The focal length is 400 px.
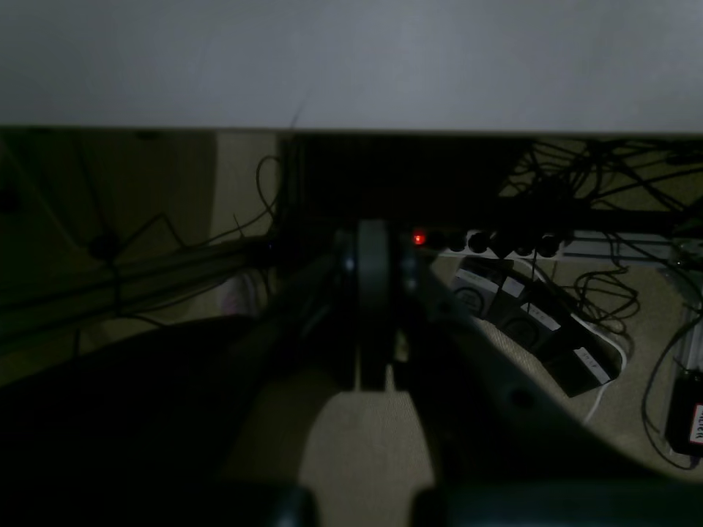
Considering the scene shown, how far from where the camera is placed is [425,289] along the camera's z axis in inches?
3.50

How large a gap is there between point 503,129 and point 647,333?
777mm

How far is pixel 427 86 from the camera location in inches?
4.84

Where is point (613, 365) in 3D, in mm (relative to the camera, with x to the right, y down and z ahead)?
(489, 191, 717)

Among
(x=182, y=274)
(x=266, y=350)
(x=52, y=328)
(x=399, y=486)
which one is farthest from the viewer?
(x=399, y=486)

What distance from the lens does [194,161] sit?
3.352ft

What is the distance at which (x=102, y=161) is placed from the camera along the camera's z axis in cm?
114.0

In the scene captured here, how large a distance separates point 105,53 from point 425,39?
136mm

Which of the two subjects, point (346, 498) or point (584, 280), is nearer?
point (584, 280)

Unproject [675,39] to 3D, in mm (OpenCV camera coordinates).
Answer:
(84, -58, 99)

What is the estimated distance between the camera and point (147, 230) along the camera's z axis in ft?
3.676

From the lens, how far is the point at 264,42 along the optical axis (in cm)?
14.1

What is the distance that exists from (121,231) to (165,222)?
16.6cm

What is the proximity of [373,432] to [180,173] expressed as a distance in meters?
0.842

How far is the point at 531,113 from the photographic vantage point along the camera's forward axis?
0.373 ft

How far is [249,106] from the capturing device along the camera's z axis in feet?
0.484

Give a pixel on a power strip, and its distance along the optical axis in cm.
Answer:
[523, 246], 69.9 cm
